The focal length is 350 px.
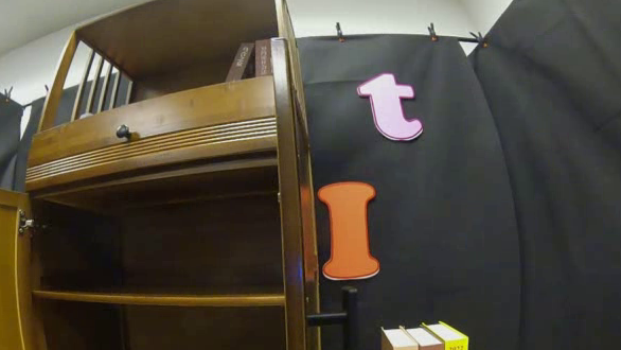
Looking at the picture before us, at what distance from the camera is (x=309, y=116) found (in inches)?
43.69

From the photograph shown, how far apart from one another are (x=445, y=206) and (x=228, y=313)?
727mm

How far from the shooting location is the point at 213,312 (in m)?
0.78

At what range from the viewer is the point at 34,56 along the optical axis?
168.9cm

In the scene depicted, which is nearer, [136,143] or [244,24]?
[136,143]

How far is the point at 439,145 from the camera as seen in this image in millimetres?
1055

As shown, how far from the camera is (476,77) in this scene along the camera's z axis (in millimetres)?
1141

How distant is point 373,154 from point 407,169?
11.8cm

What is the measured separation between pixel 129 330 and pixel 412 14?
2192mm

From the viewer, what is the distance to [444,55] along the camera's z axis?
1186mm

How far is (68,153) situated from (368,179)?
81.3 centimetres

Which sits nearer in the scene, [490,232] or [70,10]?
[490,232]

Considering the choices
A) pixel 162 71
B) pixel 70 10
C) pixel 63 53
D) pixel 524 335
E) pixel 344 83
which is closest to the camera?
pixel 63 53

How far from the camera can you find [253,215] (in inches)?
32.99

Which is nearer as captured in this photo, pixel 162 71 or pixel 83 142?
pixel 83 142

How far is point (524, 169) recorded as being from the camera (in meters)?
0.95

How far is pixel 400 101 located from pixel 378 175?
315 mm

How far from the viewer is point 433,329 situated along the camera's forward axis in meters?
0.54

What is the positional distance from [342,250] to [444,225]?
0.33 m

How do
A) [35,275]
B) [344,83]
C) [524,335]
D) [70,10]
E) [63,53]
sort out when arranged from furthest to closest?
[70,10] → [344,83] → [524,335] → [63,53] → [35,275]

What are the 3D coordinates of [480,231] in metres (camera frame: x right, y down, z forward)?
(0.533, 0.174, 0.947)

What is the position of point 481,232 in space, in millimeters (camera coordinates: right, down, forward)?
(536, 177, 946)

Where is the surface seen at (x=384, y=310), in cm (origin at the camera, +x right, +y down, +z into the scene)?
(22.8, 43.8, 90.5)
